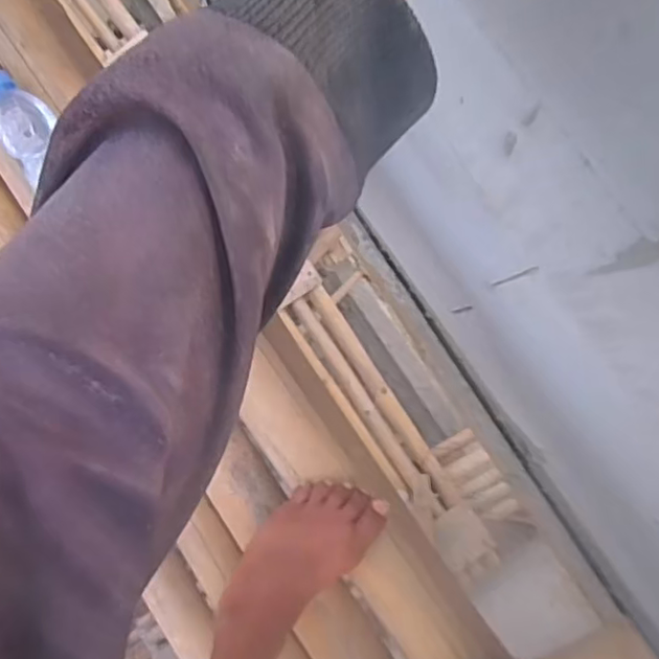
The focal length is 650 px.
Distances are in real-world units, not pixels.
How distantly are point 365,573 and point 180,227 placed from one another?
622 mm

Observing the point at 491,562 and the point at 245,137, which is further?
the point at 491,562

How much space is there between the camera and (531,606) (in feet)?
6.932

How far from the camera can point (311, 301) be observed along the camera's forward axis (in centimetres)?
221.6

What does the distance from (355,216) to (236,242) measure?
121.9 centimetres

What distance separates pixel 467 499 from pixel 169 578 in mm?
1634

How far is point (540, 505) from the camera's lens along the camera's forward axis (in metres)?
1.375

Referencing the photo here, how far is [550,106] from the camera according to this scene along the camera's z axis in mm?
382

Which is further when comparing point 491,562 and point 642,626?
point 491,562

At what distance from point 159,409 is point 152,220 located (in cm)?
4.7

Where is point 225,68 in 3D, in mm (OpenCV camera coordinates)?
(-27, -66, 161)

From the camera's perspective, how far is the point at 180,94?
0.536 ft

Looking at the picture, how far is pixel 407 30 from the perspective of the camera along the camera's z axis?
191 millimetres

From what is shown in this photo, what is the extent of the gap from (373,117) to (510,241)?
0.422 meters

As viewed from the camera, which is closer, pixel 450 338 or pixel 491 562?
pixel 450 338

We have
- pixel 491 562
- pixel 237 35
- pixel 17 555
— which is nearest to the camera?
pixel 17 555

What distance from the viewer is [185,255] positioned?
6.22 inches

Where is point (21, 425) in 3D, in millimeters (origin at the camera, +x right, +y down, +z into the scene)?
(-68, 21, 137)

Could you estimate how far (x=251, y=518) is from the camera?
0.704 metres

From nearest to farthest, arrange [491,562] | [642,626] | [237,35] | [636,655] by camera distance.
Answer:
[237,35], [636,655], [642,626], [491,562]

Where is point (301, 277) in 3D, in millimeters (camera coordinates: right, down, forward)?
(-106, -178, 2173)

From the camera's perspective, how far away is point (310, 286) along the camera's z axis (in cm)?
216.4

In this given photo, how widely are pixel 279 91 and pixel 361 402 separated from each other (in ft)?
6.830
